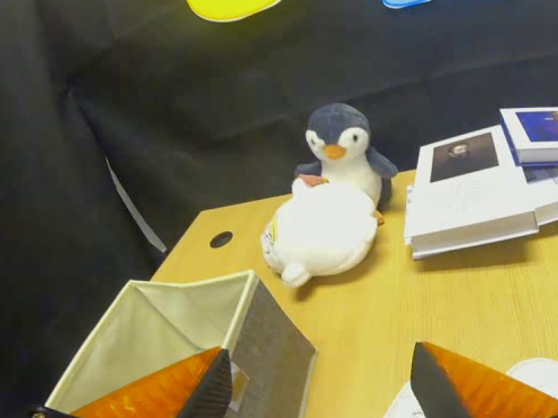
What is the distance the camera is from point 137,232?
112.1 cm

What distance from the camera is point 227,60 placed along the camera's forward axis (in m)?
0.77

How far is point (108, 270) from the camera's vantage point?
1026mm

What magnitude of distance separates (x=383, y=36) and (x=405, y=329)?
0.62m

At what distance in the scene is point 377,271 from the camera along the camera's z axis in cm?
50.5

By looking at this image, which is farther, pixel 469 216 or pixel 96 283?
pixel 96 283

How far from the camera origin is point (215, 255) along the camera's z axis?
30.06 inches

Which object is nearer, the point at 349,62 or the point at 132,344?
the point at 132,344

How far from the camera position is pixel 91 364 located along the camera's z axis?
1.143ft

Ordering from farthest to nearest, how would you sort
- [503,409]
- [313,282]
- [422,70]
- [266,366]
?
[422,70]
[313,282]
[266,366]
[503,409]

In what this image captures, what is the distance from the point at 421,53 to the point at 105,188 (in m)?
0.94

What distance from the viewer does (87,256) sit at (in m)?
0.97

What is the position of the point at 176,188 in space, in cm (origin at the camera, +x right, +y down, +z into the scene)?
(-30.1, -6.9, 104.7)

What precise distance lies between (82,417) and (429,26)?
0.79 m

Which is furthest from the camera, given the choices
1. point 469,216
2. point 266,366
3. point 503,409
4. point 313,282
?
point 313,282

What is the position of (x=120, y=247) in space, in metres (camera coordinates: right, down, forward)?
(-0.491, 0.135, 1.065)

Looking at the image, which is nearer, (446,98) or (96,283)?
(446,98)

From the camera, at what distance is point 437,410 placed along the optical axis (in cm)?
10.1

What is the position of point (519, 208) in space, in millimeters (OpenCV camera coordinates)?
(271, -1, 356)

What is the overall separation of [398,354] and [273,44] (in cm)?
70.5

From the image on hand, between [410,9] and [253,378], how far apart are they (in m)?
0.74

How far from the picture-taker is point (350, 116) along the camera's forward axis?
55.2 centimetres

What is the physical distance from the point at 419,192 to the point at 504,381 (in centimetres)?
44.0
